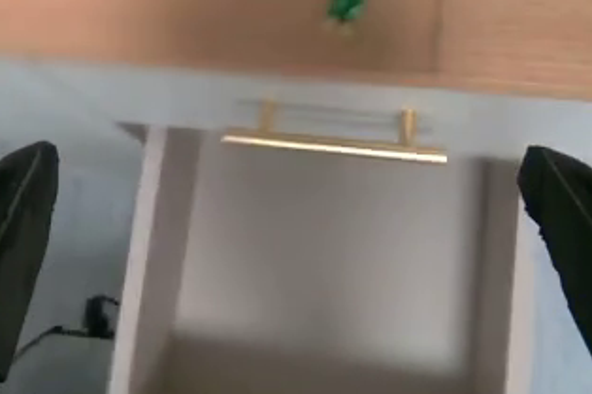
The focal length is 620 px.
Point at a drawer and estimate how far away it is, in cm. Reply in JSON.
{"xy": [323, 330], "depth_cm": 67.0}
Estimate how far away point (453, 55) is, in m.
0.292
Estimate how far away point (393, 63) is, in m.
0.295
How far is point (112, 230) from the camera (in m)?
1.093
